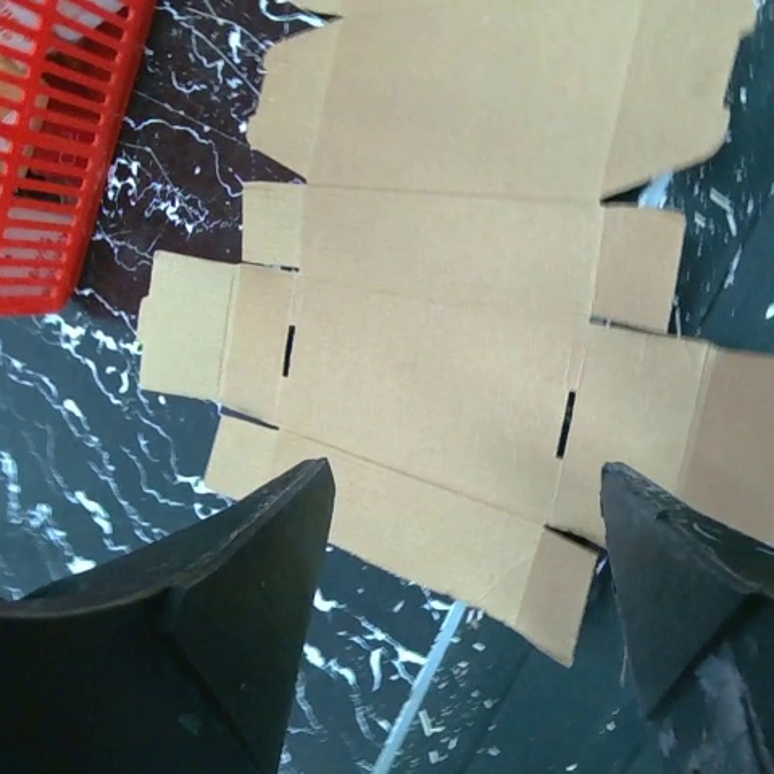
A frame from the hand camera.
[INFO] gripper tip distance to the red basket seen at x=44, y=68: 416 millimeters.
